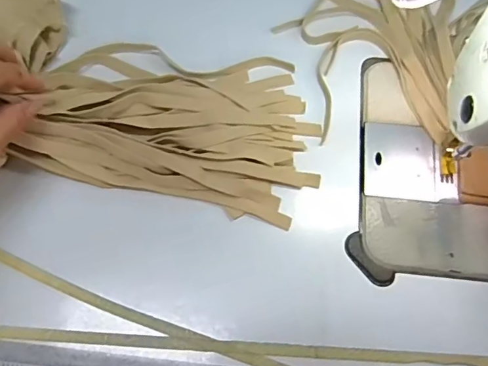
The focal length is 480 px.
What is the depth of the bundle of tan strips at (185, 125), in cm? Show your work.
Opposite edges: (38, 115), (320, 183)
Physical size: about 22.9 cm
Size in pixels = sqrt((320 - 38)^2 + (183 - 115)^2) = 290 px
Distance = focal length * physical size / size in pixels = 480 * 22.9 / 290 = 37.9 cm
